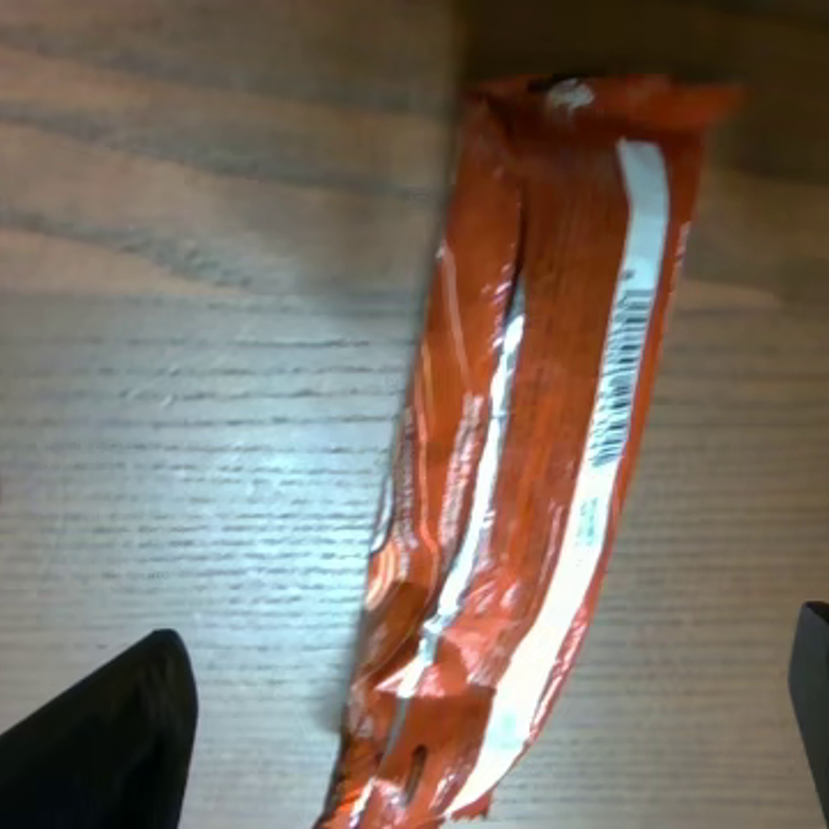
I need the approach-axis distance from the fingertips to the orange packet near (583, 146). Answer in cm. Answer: 4 centimeters
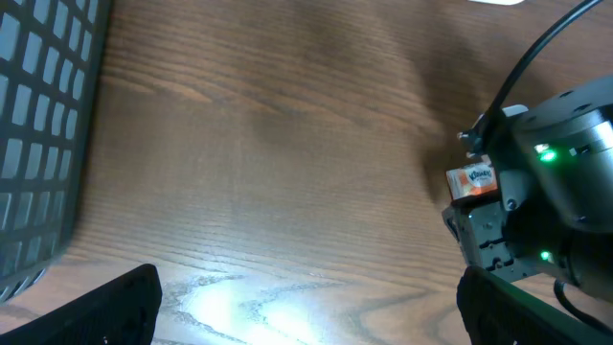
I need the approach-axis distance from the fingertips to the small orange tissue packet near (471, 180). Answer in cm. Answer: 24 centimeters
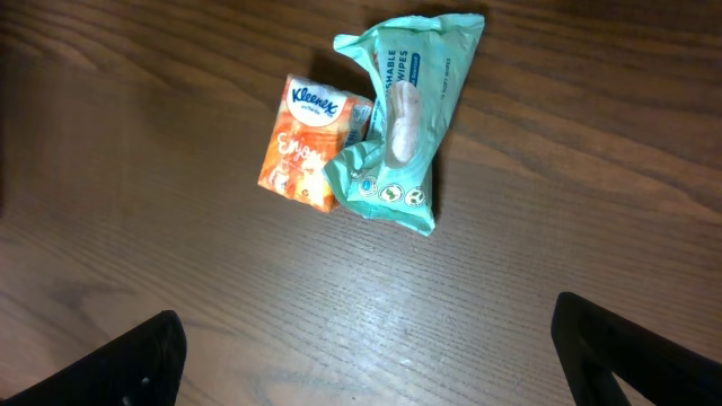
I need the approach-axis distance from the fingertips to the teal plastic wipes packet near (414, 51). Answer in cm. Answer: 14 centimeters
